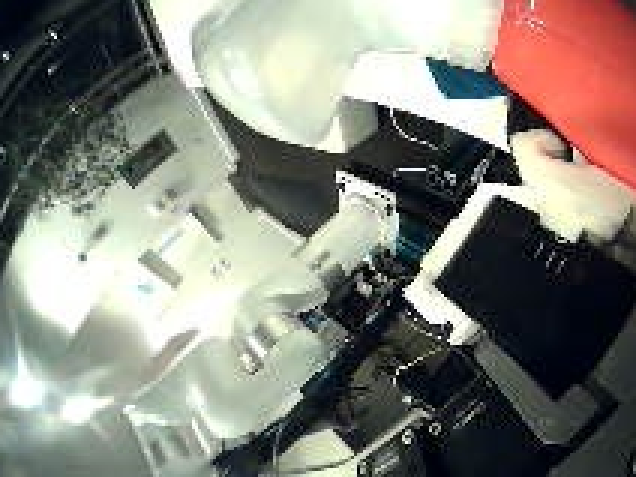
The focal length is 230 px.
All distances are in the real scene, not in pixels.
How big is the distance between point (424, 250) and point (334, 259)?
0.156 metres

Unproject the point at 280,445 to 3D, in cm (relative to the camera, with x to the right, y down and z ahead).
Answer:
(-5.9, 25.5, 21.4)

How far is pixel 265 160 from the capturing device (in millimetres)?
2385

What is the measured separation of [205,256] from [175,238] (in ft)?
1.730

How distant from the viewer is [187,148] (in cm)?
249.3

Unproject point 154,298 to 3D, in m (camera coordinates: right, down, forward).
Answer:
(-2.393, 0.755, 2.865)

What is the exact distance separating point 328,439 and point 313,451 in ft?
1.101

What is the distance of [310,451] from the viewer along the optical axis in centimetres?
267.4

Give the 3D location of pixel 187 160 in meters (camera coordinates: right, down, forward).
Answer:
(-1.575, -0.973, 2.560)

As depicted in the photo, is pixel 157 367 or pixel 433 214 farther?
pixel 157 367

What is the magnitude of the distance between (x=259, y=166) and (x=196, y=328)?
2.478 metres

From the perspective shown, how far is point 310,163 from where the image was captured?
1798 mm

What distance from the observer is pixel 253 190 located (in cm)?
325.7

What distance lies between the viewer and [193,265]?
3157 millimetres

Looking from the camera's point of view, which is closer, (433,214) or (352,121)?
(433,214)

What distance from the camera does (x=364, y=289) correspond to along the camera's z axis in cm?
54.9

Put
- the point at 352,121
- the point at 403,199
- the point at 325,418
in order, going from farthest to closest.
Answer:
the point at 352,121, the point at 403,199, the point at 325,418

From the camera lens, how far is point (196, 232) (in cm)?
306.5

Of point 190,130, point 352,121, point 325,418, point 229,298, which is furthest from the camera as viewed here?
point 229,298

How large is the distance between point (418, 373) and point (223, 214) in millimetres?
3238

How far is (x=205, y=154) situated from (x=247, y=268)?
166.5 centimetres

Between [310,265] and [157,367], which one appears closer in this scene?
[310,265]

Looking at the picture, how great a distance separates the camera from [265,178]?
271.1 centimetres
